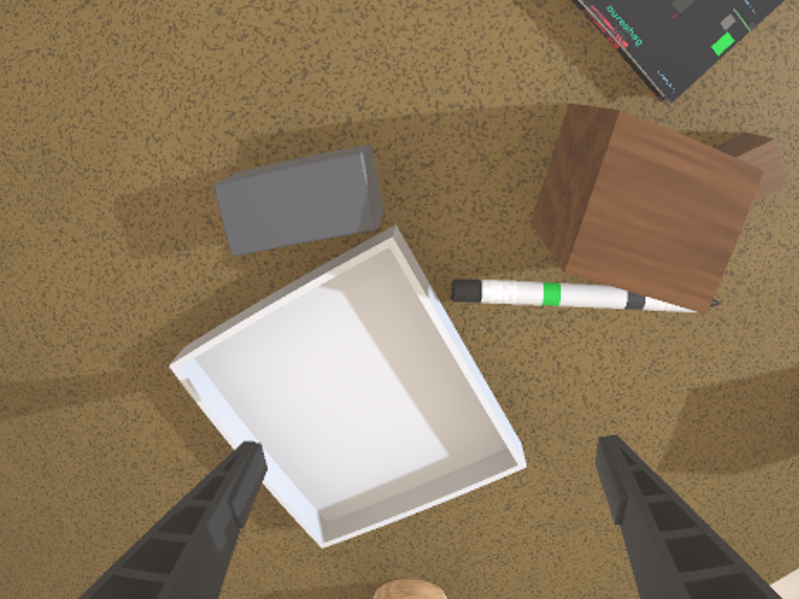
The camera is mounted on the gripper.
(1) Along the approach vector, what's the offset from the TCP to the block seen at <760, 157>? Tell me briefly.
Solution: About 7 cm along the axis.
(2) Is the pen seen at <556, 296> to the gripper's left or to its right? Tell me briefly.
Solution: For the pen seen at <556, 296>, it's right.
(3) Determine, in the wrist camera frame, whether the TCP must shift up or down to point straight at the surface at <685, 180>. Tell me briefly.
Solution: Needs to go up.
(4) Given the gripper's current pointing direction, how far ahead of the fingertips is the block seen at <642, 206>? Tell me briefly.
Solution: About 3 cm, forward only.
